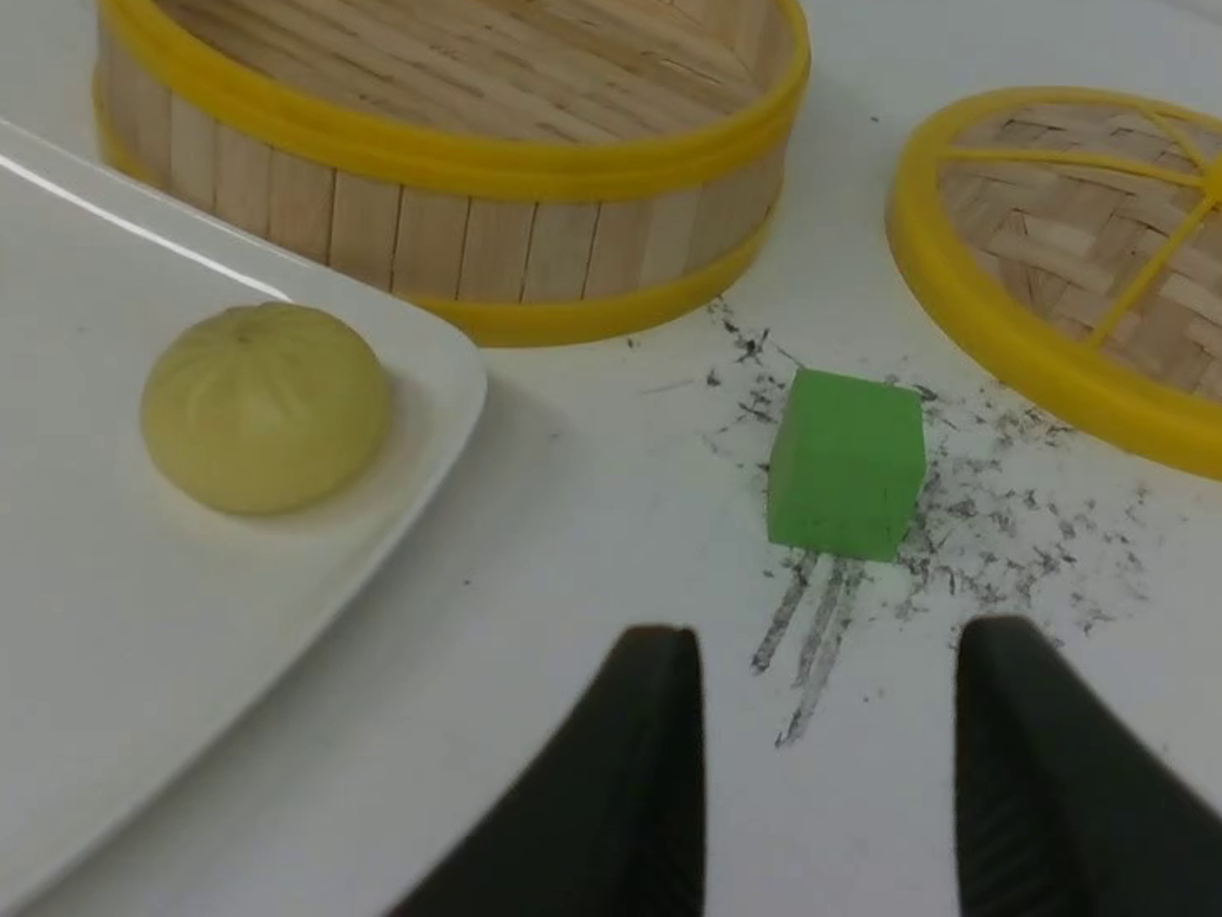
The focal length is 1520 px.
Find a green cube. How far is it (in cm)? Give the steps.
Pixel: (849, 453)
Endpoints: (831, 552), (865, 381)
Apparent size = sqrt((865 - 831)**2 + (552 - 381)**2) = 174 px
Real size ~ 4.6 cm
Depth = focal length * real size / apparent size = 1520 * 4.6 / 174 = 40.2 cm
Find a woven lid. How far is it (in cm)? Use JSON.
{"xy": [1170, 277], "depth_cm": 49.9}
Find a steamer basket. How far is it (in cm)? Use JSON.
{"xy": [455, 67], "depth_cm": 51.0}
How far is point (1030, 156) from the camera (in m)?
0.55
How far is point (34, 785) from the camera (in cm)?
30.0
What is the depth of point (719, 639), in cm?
37.2
